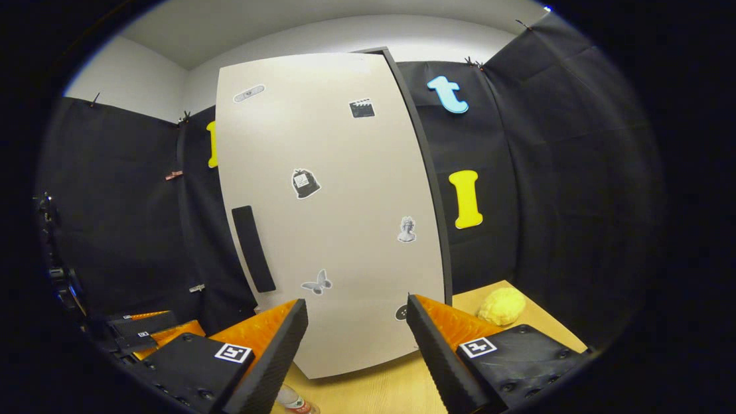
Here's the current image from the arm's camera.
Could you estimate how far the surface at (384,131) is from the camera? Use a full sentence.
The distance from the camera to the surface at (384,131) comes out to 339 mm.
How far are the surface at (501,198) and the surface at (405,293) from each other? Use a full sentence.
distance from the surface at (501,198) to the surface at (405,293) is roughly 726 mm
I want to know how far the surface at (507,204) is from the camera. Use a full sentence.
The distance from the camera to the surface at (507,204) comes out to 812 mm.
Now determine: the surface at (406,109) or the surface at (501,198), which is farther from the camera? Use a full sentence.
Between the surface at (406,109) and the surface at (501,198), the object deeper in the scene is the surface at (501,198).
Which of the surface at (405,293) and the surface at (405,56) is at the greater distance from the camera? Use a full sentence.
Comparing the surface at (405,293) with the surface at (405,56), the object at greater depth is the surface at (405,56).
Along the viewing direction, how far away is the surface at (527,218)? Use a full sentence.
The camera sees the surface at (527,218) at a depth of 750 mm.
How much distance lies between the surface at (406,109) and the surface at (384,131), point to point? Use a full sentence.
The surface at (384,131) lies at a distance from the surface at (406,109) of about 73 mm.
